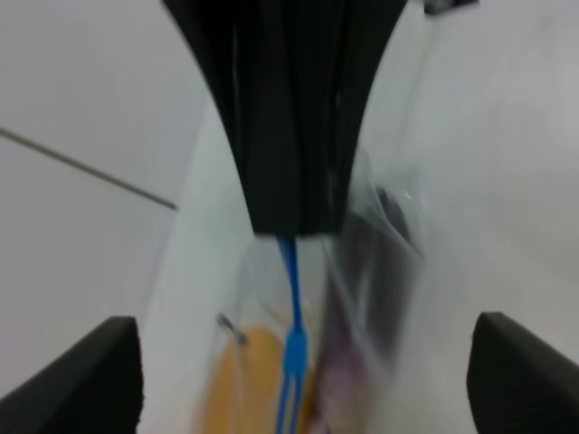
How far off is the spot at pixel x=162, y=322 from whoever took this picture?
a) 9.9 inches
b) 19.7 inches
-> b
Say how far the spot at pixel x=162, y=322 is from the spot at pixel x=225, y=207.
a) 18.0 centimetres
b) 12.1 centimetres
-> b
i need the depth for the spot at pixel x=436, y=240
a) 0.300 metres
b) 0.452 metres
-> a
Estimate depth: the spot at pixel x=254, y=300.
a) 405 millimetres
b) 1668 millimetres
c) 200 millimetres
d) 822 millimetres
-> a
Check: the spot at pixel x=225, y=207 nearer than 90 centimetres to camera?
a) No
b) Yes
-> b
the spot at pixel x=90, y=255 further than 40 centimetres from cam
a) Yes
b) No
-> a
